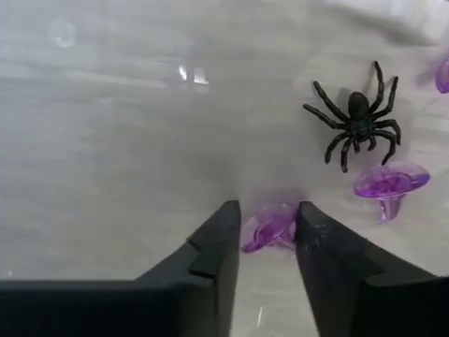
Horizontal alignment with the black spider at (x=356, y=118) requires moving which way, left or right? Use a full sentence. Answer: To bring the tool in line with the black spider at (x=356, y=118), nudge it right.
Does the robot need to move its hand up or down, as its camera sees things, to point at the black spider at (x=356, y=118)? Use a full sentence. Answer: Pointing the TCP at the black spider at (x=356, y=118) means moving it in the image up.
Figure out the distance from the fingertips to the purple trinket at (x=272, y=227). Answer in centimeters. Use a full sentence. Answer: The gap from the gripper tips to the purple trinket at (x=272, y=227) is around 0.4 centimeters.
